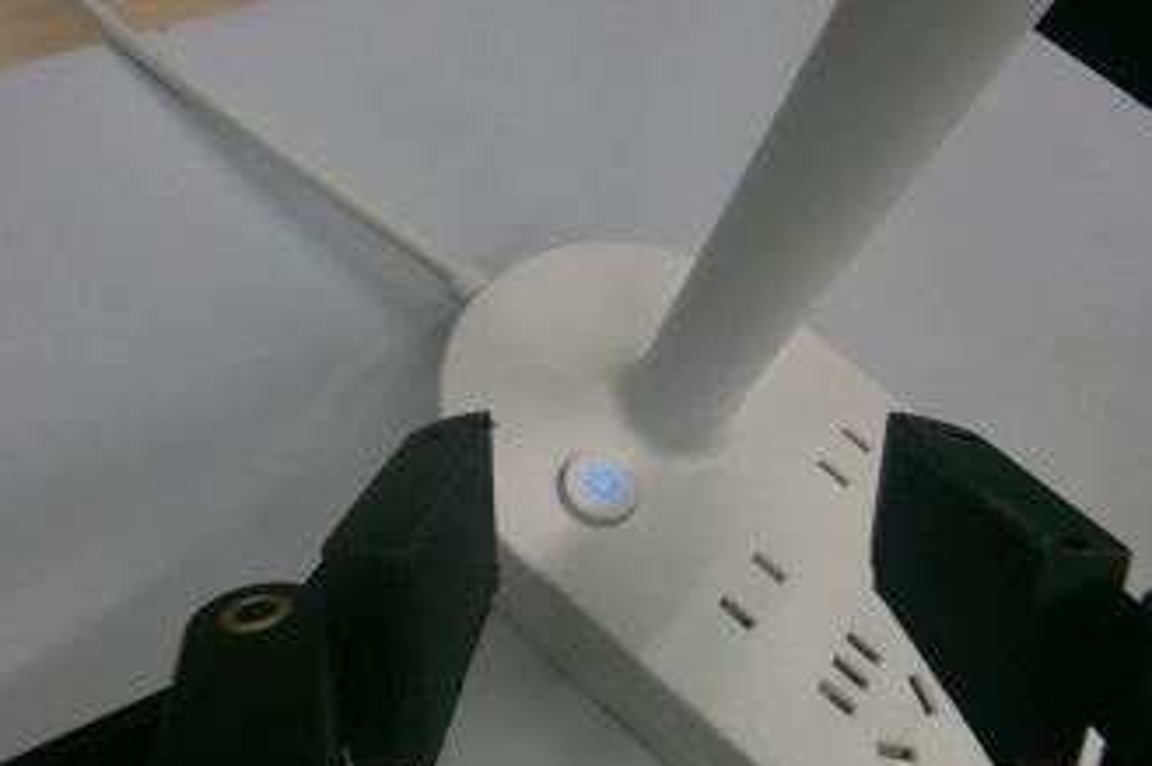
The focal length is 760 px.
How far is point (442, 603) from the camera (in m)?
0.077
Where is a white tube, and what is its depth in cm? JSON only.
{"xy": [905, 61], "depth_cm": 9.0}
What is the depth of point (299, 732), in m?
0.053
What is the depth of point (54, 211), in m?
0.182
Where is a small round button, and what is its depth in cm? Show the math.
Location: (597, 480)
Edges: (569, 462), (624, 516)
Span in the image = sqrt((624 - 569)^2 + (516 - 462)^2) = 77 px
Real span: about 1.5 cm
Depth = focal length * real span / span in the image = 760 * 1.5 / 77 = 14.8 cm
